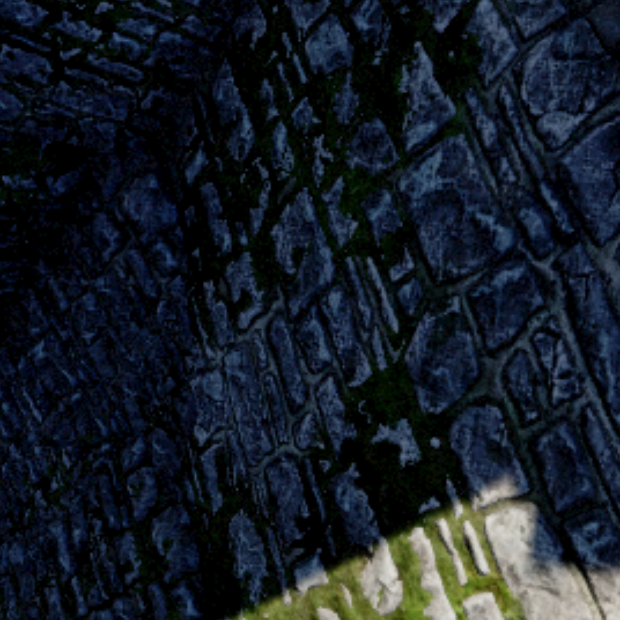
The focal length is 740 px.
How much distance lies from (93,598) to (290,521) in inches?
138

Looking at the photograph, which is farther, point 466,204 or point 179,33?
point 179,33

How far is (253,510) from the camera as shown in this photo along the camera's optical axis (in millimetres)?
7471

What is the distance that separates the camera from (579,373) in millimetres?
5007

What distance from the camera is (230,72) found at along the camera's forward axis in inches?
347

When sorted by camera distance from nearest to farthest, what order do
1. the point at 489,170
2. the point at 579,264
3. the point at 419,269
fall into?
the point at 579,264
the point at 489,170
the point at 419,269

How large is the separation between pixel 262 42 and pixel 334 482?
4778 millimetres

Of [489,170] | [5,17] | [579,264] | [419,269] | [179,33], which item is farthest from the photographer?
[179,33]

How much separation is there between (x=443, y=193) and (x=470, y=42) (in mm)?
1166

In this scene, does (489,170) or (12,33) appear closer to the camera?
(489,170)

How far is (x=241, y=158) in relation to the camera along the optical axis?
842 centimetres

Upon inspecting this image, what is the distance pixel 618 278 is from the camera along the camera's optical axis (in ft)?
16.1

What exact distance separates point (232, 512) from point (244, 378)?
4.75 feet

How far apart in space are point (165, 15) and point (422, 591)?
6.56 metres

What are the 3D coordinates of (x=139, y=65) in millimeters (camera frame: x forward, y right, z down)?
(8973, -1942, -2712)

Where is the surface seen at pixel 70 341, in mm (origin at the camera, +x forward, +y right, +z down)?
(10072, -3237, 481)

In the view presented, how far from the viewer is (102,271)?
9.73 m

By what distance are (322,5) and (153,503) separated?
18.6ft

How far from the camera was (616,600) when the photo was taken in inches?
179

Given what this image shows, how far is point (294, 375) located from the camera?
23.8 feet

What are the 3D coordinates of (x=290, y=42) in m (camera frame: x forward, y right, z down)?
(8.02, -0.20, -2.65)

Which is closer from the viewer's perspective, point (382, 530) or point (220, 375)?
point (382, 530)

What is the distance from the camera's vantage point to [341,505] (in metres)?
6.52
